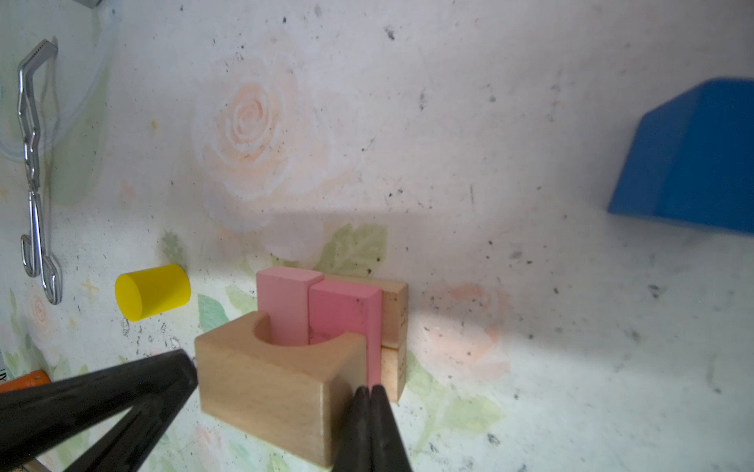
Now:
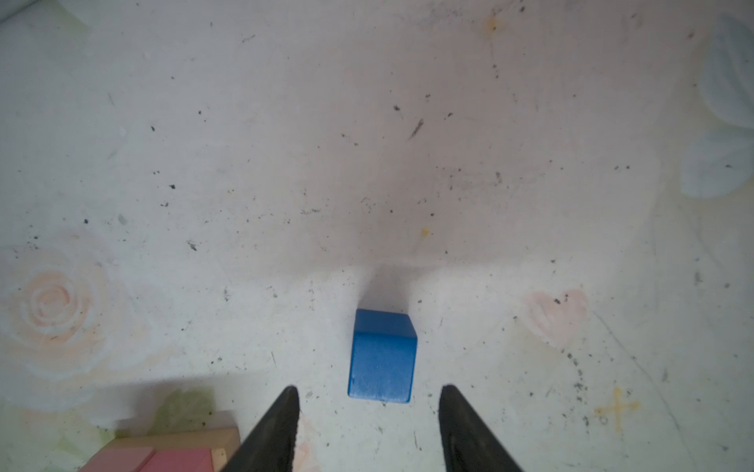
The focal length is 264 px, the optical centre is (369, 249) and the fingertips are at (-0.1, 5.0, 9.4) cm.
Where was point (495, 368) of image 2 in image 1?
out of view
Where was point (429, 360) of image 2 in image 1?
out of view
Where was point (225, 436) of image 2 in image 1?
[394, 287]
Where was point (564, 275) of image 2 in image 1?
out of view
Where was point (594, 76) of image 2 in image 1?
out of view
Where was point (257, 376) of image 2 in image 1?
[444, 220]
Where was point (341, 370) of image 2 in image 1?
[580, 223]
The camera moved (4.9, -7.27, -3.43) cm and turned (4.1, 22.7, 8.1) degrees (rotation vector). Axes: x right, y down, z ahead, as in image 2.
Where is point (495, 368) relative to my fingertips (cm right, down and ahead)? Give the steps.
In image 1: out of view, so can't triangulate
Estimated depth ~ 15.2 cm
Right of the camera ~ 7.2 cm
Down from the camera ~ 6.4 cm
From the fingertips = (right, down, depth) - fingertips = (7.2, 6.4, 15.2) - (-0.1, 5.0, 9.4) = (7.3, 1.4, 5.8) cm
Between the fingers? no
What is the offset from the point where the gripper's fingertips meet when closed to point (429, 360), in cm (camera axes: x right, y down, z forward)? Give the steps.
In image 1: out of view, so can't triangulate
Estimated depth ~ 15.1 cm
Right of the camera ~ 3.4 cm
Down from the camera ~ 5.9 cm
From the fingertips = (right, down, depth) - fingertips = (3.4, 5.9, 15.1) - (-0.1, 5.0, 9.4) = (3.5, 0.9, 5.7) cm
Between the fingers? no
